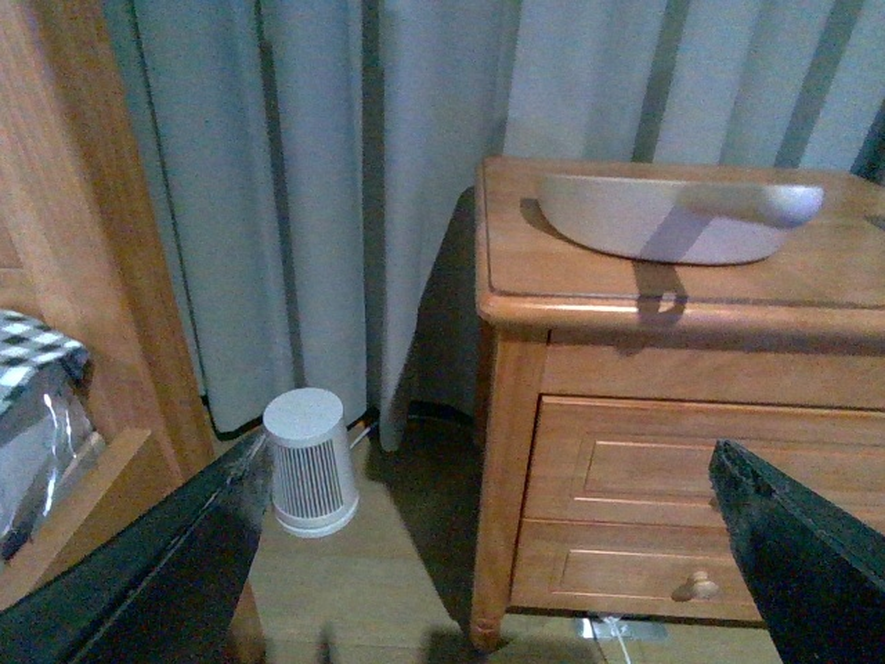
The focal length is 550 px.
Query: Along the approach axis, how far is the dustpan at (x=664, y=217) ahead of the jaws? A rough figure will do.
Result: approx. 0.31 meters
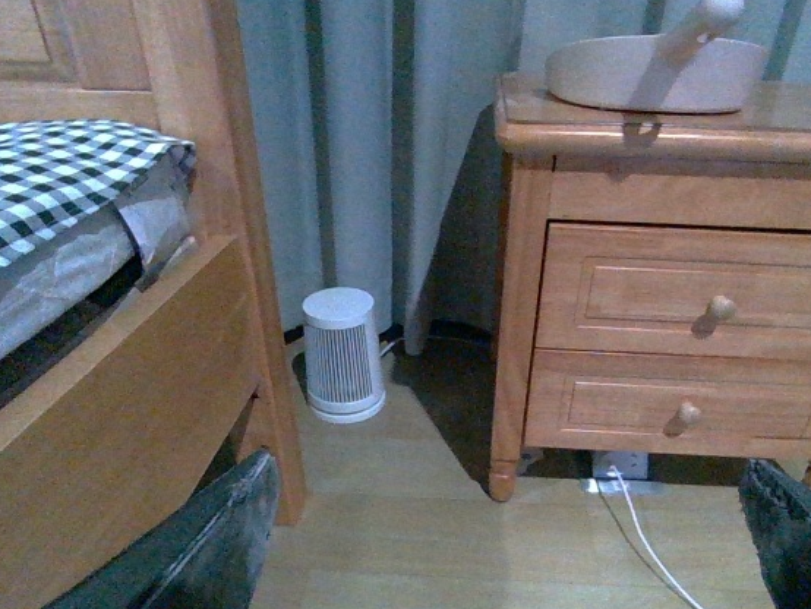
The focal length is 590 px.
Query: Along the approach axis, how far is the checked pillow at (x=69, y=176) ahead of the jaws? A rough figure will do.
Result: approx. 0.30 meters
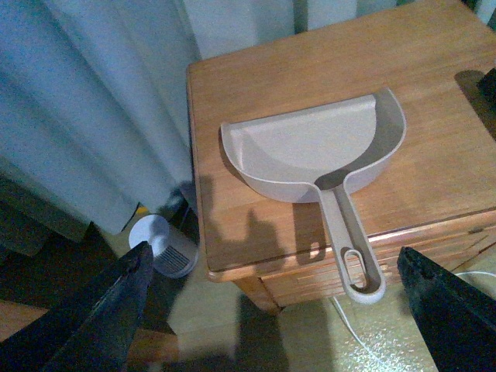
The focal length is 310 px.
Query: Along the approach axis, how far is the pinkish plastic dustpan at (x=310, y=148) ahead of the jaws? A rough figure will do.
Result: approx. 0.31 meters
